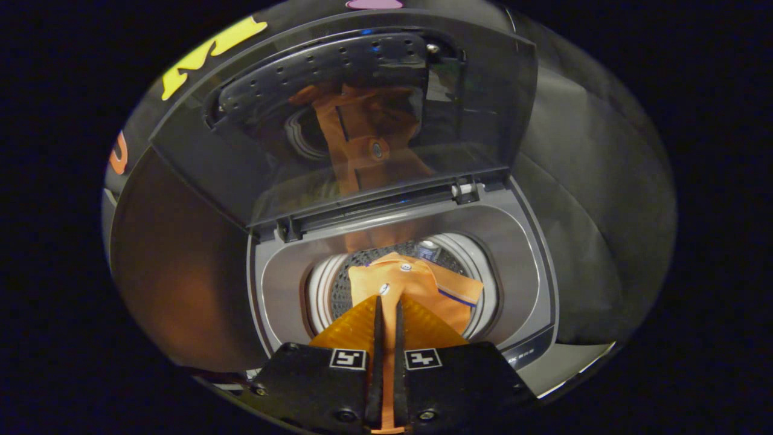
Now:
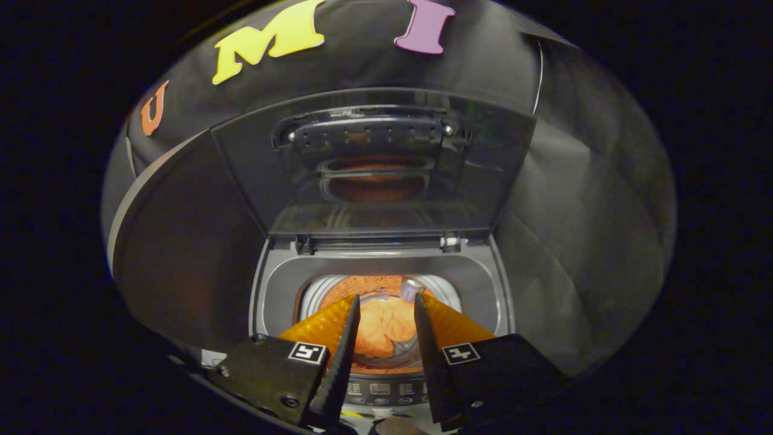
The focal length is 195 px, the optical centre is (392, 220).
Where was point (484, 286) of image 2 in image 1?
[514, 239]
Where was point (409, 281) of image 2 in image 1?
[424, 243]
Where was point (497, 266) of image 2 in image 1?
[525, 211]
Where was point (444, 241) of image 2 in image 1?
[457, 190]
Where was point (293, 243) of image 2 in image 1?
[276, 230]
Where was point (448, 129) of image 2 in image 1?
[431, 47]
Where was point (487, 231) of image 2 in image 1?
[506, 171]
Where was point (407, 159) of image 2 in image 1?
[383, 89]
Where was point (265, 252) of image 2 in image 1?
[251, 249]
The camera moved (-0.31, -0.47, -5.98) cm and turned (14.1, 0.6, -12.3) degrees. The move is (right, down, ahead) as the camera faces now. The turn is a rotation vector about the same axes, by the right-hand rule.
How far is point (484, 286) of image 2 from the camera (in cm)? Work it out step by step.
In image 1: (514, 239)
Lens distortion: too large to triangulate
Estimated depth ≈ 24.6 cm
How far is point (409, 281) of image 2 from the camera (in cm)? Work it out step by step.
In image 1: (424, 243)
Lens distortion: too large to triangulate
Estimated depth ≈ 31.9 cm
